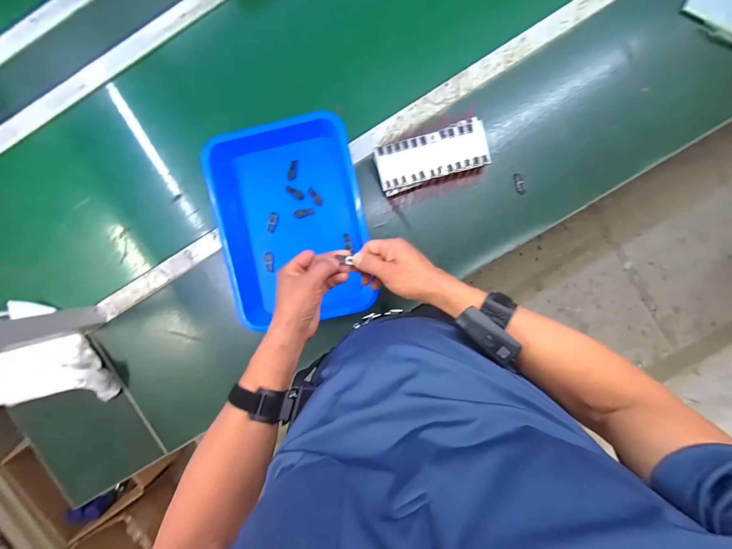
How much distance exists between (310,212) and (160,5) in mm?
668

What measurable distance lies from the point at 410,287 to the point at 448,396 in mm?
166

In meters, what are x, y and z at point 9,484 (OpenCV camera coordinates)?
(-1.342, 0.788, 1.164)

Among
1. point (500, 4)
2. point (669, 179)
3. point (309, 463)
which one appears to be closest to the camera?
point (309, 463)

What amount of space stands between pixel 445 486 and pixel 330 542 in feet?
0.24

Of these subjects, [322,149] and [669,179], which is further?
[669,179]

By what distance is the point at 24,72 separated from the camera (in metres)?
0.65

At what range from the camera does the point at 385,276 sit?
1.370 ft

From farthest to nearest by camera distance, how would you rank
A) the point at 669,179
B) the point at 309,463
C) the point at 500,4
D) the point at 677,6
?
the point at 669,179 → the point at 500,4 → the point at 677,6 → the point at 309,463

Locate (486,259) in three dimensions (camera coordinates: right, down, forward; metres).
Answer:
(0.233, -0.029, 0.597)

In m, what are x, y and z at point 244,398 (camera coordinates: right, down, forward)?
(-0.139, 0.141, 0.353)

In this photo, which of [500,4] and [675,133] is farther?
[500,4]

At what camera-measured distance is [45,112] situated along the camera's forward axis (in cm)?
63.7

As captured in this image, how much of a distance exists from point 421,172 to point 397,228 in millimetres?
110

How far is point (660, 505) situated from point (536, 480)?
5.8 centimetres

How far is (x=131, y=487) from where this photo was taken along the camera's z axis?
1244mm

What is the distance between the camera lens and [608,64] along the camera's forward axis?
1.885 feet

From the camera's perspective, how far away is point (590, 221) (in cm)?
132.9

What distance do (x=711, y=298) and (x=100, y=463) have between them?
2105 millimetres

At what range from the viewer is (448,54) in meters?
0.78

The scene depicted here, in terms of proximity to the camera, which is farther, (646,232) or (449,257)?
(646,232)

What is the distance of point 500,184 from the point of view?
589 millimetres

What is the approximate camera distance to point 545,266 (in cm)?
130.8
